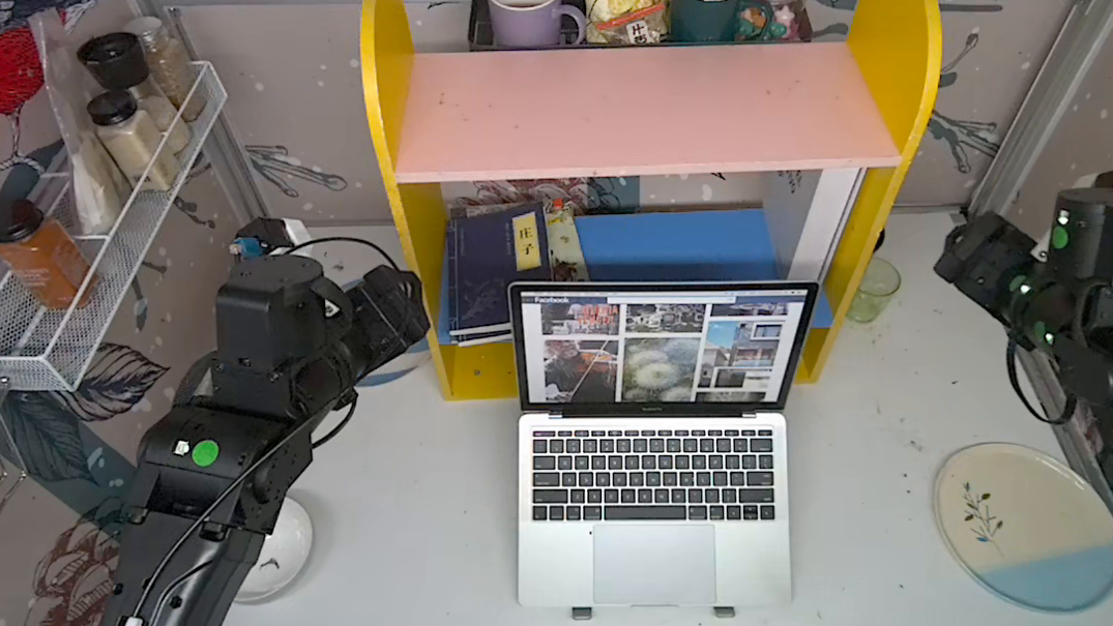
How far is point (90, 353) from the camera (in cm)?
68.4
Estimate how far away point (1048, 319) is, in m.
0.536
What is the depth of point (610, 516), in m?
0.842
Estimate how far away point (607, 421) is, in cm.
84.7
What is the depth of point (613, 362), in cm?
79.8
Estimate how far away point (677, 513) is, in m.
0.845
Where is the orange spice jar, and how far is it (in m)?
(34, 248), 0.664 m
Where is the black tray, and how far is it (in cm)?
(589, 43), 88.6 cm
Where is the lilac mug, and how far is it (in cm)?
(526, 9), 82.4 cm
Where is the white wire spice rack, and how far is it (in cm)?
(31, 325), 71.1 cm
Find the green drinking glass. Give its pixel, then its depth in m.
(865, 306), 1.082 m
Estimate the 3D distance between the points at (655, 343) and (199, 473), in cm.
45.8
